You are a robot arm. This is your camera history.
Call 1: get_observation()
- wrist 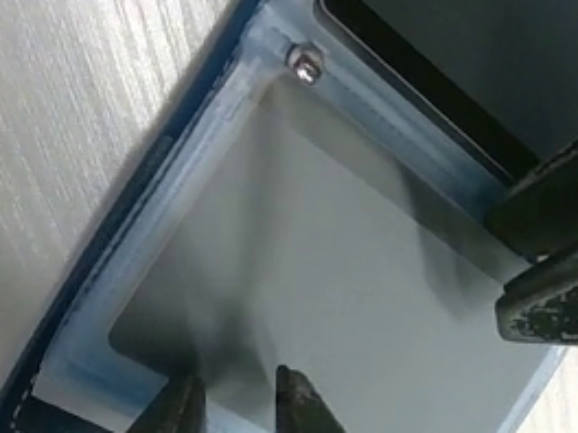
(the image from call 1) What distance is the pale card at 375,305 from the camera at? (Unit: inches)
I'd estimate 6.3 inches.
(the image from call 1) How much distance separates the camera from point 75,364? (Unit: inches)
Looks like 5.3 inches.
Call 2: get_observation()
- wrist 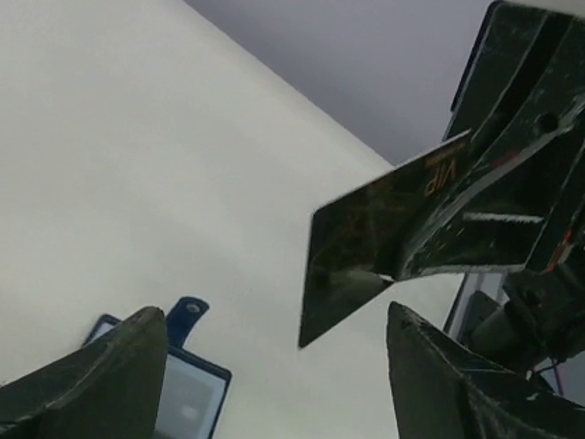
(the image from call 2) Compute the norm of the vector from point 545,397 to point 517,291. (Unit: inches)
Just about 17.2 inches.
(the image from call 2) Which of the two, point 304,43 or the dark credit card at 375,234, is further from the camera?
My answer is point 304,43.
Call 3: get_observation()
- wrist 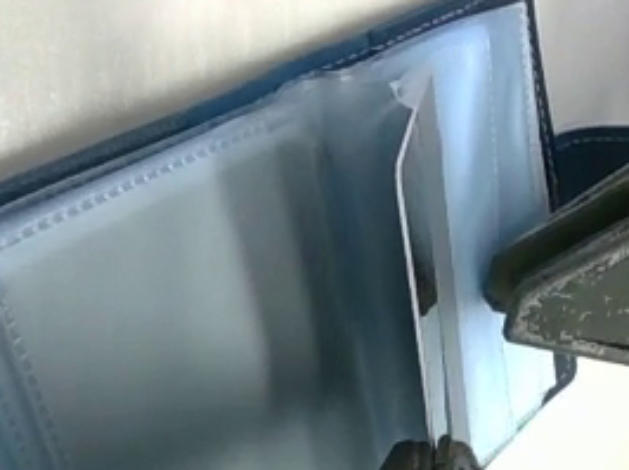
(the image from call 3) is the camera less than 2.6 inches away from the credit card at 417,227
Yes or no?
no
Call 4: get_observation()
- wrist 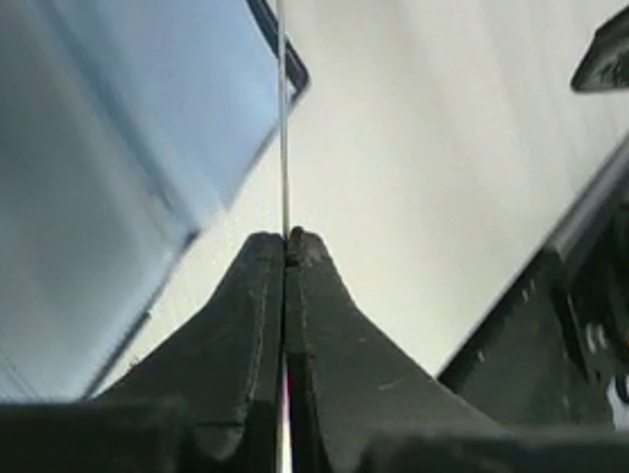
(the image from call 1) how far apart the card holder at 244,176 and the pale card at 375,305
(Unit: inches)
Straight line: 1.5 inches.
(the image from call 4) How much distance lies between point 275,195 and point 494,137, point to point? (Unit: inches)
About 6.8 inches, straight-line.
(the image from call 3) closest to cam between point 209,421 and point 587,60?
That's point 209,421.
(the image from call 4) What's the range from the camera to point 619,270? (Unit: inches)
The depth is 19.6 inches.
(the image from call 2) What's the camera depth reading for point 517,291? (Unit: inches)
Somewhere near 19.3 inches.
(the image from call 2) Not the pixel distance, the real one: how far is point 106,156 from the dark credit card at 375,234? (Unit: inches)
I get 14.9 inches.
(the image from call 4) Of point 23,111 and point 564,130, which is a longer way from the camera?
It's point 564,130.
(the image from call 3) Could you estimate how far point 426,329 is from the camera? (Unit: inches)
It's about 6.6 inches away.
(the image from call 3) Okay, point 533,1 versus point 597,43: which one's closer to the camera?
The nearer one is point 533,1.
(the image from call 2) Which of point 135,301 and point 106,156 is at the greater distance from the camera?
Looks like point 106,156.
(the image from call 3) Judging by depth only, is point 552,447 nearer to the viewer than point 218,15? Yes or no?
no
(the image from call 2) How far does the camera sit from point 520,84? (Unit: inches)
About 8.6 inches from the camera.
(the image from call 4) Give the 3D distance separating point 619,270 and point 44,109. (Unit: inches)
It's about 15.1 inches.
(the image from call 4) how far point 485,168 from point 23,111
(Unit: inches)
Straight line: 10.0 inches.
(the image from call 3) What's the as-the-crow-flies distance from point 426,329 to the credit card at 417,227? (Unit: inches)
approx 0.7 inches
